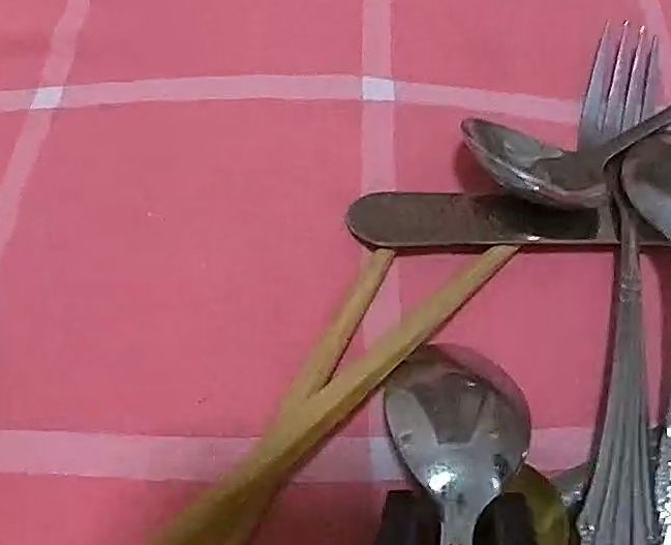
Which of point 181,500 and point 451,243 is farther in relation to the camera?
point 451,243

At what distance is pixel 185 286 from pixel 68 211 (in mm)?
41

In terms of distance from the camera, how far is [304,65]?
0.179m

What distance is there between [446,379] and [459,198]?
5.2cm

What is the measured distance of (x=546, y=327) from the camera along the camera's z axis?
141 mm

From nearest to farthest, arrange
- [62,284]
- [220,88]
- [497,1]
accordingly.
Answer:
[62,284], [220,88], [497,1]

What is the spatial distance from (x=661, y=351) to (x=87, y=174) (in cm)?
15.2

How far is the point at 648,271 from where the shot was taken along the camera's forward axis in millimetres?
151

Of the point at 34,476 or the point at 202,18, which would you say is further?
the point at 202,18

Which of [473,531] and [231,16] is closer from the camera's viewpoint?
[473,531]

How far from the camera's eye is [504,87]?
0.179 meters

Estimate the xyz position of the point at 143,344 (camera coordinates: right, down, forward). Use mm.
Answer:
(-42, 15, 135)

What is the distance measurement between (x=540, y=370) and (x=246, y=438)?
0.214 feet

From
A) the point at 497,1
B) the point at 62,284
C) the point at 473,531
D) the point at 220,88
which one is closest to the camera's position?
the point at 473,531

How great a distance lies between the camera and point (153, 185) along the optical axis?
0.157m

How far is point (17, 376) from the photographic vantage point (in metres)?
0.129

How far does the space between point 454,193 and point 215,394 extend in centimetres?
7.6

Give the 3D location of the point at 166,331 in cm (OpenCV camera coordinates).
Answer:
(-3.7, 1.2, 13.7)

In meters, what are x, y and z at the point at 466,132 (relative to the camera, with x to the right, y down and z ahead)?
(0.033, -0.036, 0.159)

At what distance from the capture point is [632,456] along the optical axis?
120 mm

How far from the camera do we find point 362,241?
0.151 m

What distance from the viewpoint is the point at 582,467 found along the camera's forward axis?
121 millimetres

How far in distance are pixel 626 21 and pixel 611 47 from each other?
1.8 centimetres
